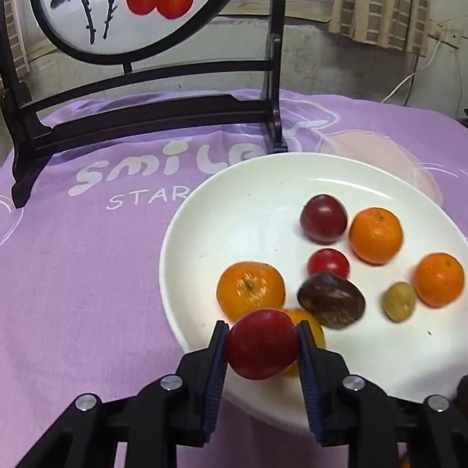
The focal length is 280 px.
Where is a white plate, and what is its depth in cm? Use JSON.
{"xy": [243, 213], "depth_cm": 24.2}
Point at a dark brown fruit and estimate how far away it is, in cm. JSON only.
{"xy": [335, 303], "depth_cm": 15.8}
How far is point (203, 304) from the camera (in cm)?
18.5
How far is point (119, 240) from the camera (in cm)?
22.5
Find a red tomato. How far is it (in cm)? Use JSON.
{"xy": [261, 346], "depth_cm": 10.1}
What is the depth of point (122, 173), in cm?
28.3
